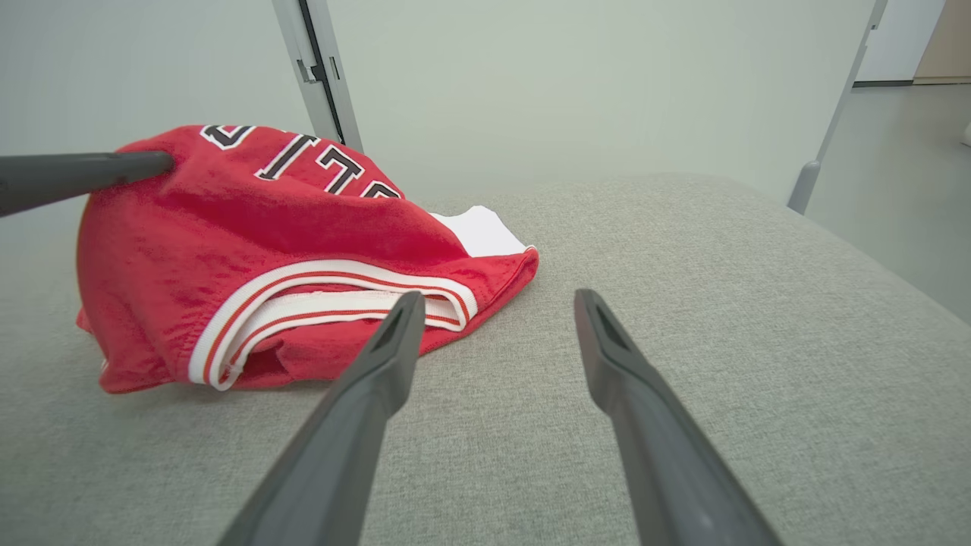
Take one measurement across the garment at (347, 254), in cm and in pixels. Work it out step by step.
Physical size ≈ 25.5 cm
Endpoints: (77, 260), (535, 250)
Size in the image = √((535 - 77)² + (260 - 250)²) = 458 px
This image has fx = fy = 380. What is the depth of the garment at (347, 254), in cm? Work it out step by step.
Depth = focal length · physical size / size in the image = 380 · 25.5 / 458 = 21.2 cm
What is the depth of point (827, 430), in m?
0.186
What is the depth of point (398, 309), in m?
0.100
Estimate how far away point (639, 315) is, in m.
0.253
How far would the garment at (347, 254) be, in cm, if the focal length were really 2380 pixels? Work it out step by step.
Depth = focal length · physical size / size in the image = 2380 · 25.5 / 458 = 132.5 cm
